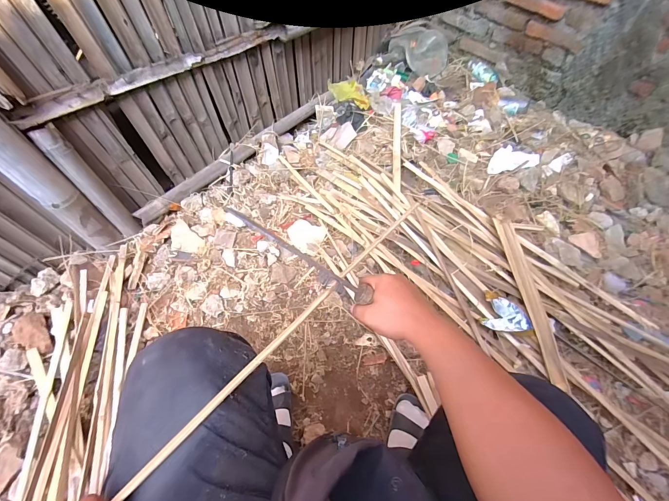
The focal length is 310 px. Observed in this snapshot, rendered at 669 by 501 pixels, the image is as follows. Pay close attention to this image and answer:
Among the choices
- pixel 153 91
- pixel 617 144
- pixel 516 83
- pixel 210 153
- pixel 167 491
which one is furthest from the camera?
pixel 516 83

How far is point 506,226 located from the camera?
84.2 centimetres

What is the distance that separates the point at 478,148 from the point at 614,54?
1.658ft

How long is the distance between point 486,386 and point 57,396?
816 mm

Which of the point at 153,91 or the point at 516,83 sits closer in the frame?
the point at 153,91

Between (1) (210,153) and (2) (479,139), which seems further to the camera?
(2) (479,139)

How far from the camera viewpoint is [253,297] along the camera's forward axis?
83.7 cm

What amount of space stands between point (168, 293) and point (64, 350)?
0.23m

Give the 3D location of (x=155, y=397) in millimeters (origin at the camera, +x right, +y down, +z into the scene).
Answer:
(-197, 162, 339)

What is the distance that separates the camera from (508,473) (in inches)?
10.66

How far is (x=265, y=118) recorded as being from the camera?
1063mm

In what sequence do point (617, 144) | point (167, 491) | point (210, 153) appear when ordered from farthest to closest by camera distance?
point (617, 144) > point (210, 153) > point (167, 491)

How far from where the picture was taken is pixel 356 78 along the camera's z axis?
127.1cm

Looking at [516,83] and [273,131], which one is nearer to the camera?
[273,131]

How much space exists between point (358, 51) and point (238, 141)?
2.187 ft

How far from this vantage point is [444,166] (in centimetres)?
105.2

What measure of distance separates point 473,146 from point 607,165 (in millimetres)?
442

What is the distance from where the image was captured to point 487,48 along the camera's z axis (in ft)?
4.14

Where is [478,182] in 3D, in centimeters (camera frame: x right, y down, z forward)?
(46.9, -22.3, 100.6)

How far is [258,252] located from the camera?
0.88 metres

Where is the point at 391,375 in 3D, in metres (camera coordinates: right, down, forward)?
(0.141, 0.307, 0.760)

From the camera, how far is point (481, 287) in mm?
794

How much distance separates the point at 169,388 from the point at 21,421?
0.61m
